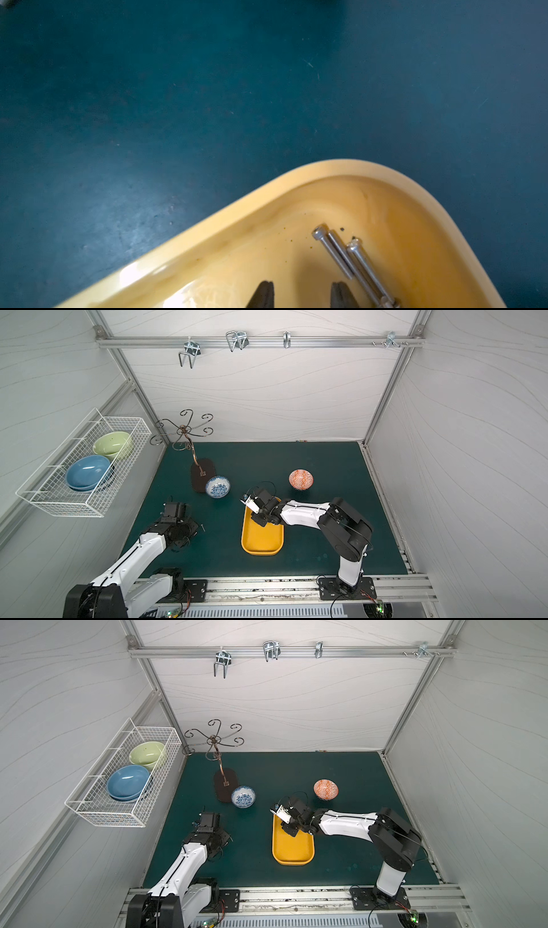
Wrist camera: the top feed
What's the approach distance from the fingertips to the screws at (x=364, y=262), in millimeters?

35 mm.

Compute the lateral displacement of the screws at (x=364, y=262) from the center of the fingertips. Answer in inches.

Right 1.7 in.

